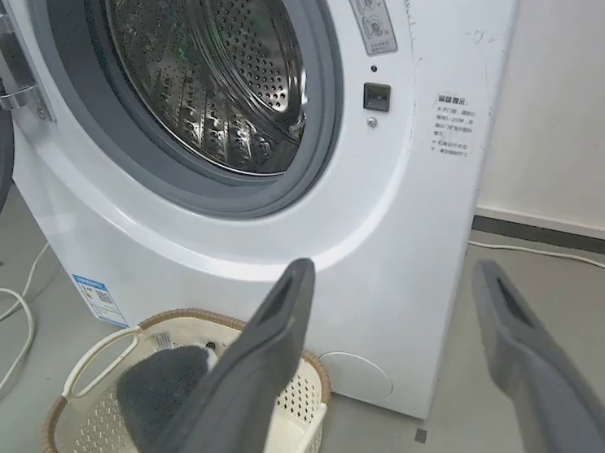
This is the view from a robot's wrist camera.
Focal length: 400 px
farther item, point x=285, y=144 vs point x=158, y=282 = Point x=158, y=282.
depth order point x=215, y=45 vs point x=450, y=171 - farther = Point x=215, y=45.
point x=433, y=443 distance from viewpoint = 550 millimetres.
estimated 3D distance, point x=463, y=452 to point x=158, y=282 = 510 millimetres.
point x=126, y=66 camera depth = 545 millimetres.
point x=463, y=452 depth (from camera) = 531 millimetres.
